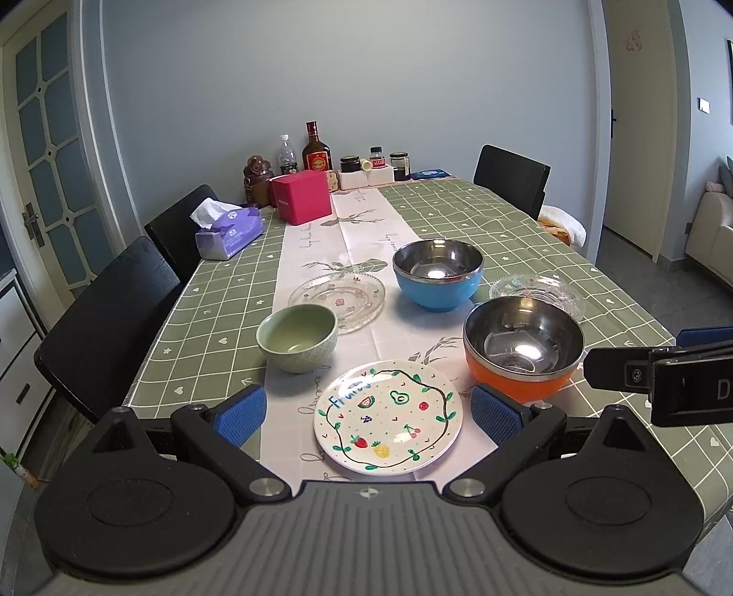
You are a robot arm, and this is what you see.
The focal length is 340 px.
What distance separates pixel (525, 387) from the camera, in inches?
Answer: About 10.9 inches.
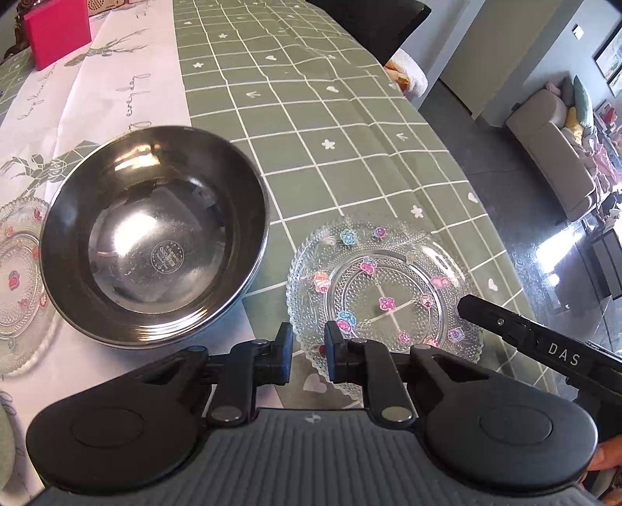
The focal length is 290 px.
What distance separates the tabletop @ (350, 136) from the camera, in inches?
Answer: About 11.2 inches.
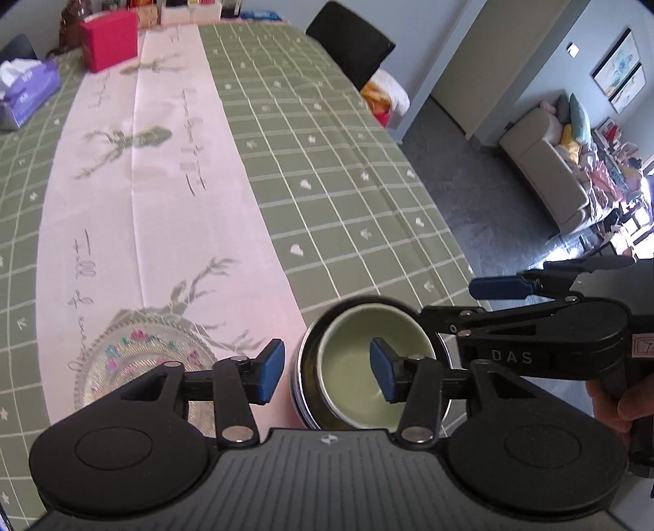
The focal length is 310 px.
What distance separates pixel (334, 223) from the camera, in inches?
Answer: About 15.4 inches.
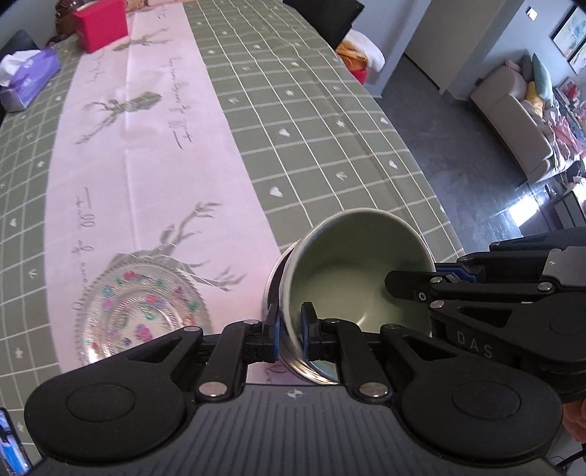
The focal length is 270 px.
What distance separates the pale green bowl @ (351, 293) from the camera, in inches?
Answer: About 7.2 inches.
